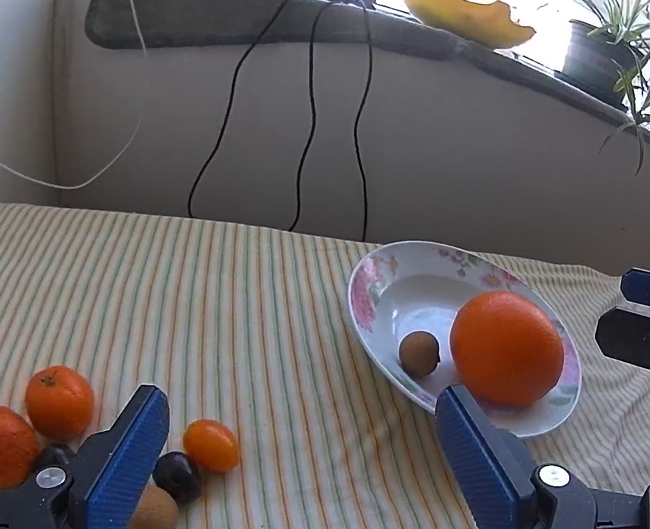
Tell me the depth offset from the small orange tomato at x=211, y=444 to the point at x=90, y=286. (Unit: centimetres)
7.7 centimeters
Quick one: the point at x=117, y=255 nearer the lens than the point at x=53, y=369?
nope
Give the depth of the point at x=510, y=277 relative to the camera. (Unit: centimetres)
32.7 centimeters
Could you estimate how far the point at x=126, y=130 is from the camera (centimetres)?
43.2 centimeters
What's the as-the-crow-flies distance from the point at x=126, y=130 to the small orange tomato at x=211, y=444 (centimetres)?
39.0 centimeters
